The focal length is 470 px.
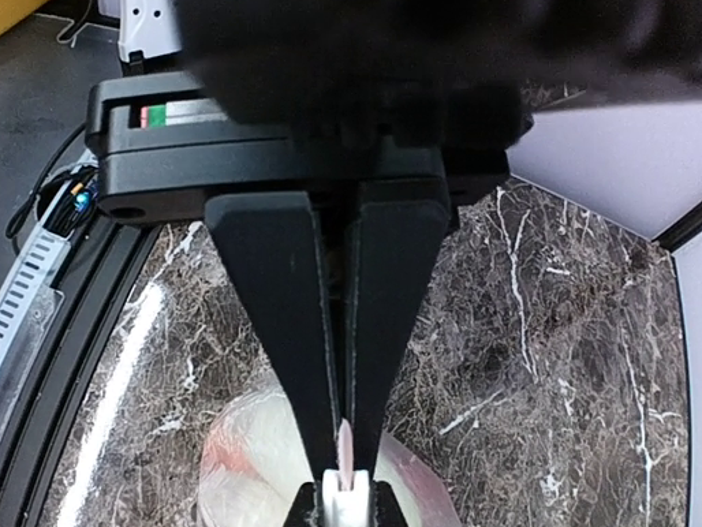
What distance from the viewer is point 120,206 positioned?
0.279 feet

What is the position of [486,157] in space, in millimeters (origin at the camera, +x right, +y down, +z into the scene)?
(35, -27, 114)

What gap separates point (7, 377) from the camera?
33.2cm

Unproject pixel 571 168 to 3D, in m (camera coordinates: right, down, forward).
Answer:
(0.328, -0.141, 0.635)

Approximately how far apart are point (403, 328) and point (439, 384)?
375 mm

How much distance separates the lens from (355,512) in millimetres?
83

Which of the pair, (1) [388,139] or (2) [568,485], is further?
(2) [568,485]

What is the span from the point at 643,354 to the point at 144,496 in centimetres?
60.3

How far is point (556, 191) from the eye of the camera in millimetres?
679

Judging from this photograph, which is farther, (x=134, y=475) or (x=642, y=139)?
(x=642, y=139)

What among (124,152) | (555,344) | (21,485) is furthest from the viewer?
(555,344)

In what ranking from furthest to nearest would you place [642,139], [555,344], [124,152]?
[642,139] → [555,344] → [124,152]

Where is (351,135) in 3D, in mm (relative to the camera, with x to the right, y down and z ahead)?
(0, -24, 87)

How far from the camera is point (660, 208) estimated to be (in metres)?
0.65

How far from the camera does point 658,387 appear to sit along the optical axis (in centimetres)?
51.7

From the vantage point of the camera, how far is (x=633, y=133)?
556mm

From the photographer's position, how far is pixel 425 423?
42.2cm

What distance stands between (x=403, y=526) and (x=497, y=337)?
442 mm

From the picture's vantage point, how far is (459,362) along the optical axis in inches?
18.23

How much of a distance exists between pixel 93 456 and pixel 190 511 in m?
0.09

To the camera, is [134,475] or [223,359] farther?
[223,359]

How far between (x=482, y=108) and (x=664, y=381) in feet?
2.01

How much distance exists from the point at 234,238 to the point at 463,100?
57mm
